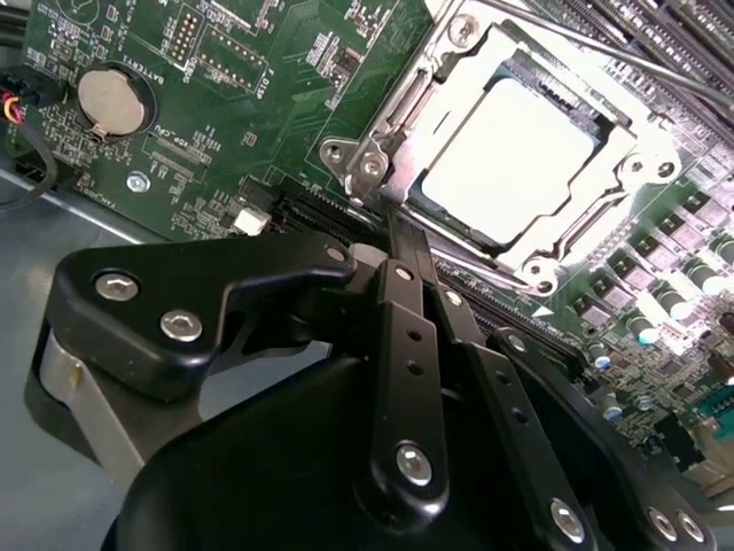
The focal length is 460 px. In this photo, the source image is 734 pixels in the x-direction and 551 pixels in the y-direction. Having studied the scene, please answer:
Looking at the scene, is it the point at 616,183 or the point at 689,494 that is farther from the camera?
the point at 689,494

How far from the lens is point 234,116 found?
14.5 cm

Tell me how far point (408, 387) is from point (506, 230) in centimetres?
9.4

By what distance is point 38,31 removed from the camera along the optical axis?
134mm

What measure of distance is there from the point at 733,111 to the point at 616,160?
0.119 feet

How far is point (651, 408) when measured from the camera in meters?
0.21

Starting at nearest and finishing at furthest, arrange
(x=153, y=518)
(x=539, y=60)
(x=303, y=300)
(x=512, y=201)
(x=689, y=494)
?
(x=153, y=518)
(x=303, y=300)
(x=539, y=60)
(x=512, y=201)
(x=689, y=494)

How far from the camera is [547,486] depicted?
0.07 m

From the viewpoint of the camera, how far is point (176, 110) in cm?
14.5

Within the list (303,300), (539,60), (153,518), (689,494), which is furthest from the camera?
(689,494)

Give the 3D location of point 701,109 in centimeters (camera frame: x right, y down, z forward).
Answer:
(10.2, -5.0, 13.7)

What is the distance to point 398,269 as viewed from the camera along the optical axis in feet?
0.40

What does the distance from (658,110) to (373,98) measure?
0.09m

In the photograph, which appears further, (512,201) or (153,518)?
(512,201)

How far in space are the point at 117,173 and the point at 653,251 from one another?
7.41 inches

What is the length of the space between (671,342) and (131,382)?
0.658 ft

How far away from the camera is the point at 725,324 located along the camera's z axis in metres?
0.18

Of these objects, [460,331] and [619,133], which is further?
[619,133]

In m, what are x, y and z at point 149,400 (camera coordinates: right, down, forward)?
(-0.034, 0.020, 0.071)

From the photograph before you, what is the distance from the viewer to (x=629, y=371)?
0.642ft

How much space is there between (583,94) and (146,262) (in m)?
0.13

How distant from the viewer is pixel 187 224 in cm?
16.6

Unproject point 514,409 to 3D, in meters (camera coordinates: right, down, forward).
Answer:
(0.028, 0.025, 0.084)
